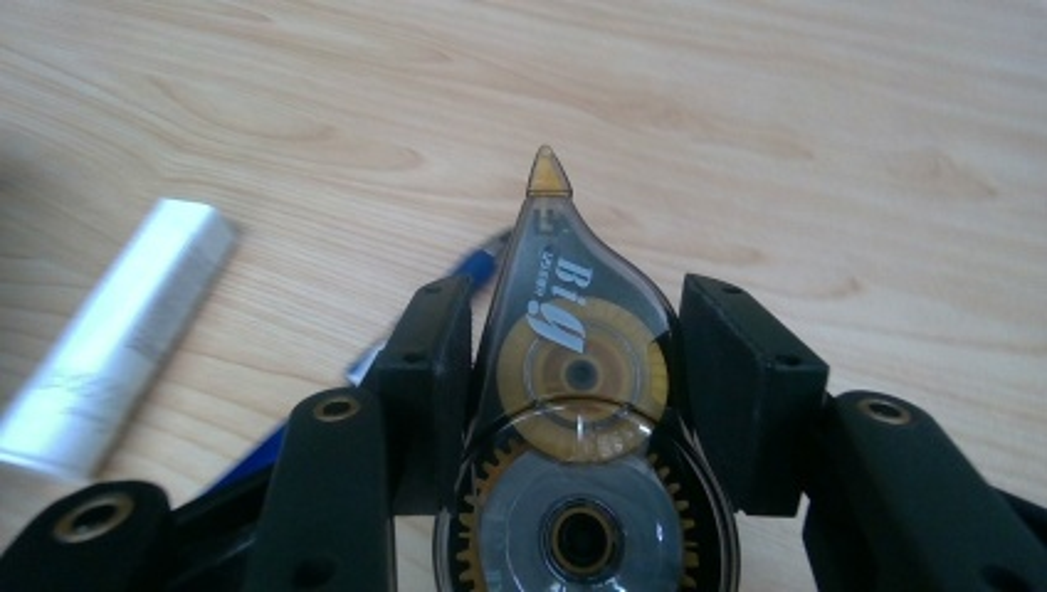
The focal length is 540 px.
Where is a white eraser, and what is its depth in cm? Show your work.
Pixel: (70, 408)
Edges: (35, 466), (199, 205)
Apparent size = √((199 - 35)² + (466 - 205)²) = 308 px
Physical size ≈ 8.6 cm
Depth = focal length · physical size / apparent size = 540 · 8.6 / 308 = 15.1 cm
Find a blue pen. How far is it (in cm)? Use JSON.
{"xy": [482, 255], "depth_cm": 17.8}
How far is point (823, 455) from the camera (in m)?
0.066
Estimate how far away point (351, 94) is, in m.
0.236
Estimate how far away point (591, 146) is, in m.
0.218
